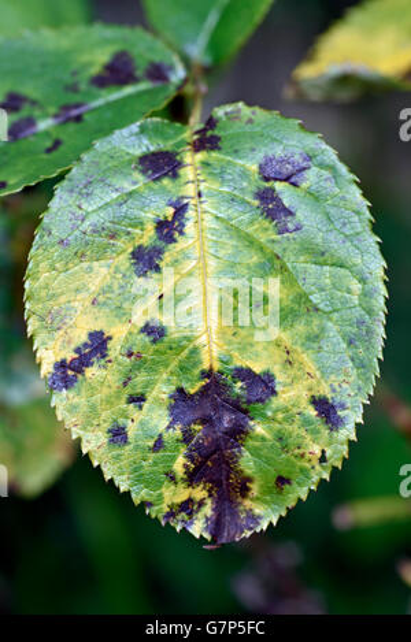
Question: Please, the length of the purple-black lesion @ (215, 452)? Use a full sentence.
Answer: At its longest, the purple-black lesion @ (215, 452) measures roughly 2 centimetres.

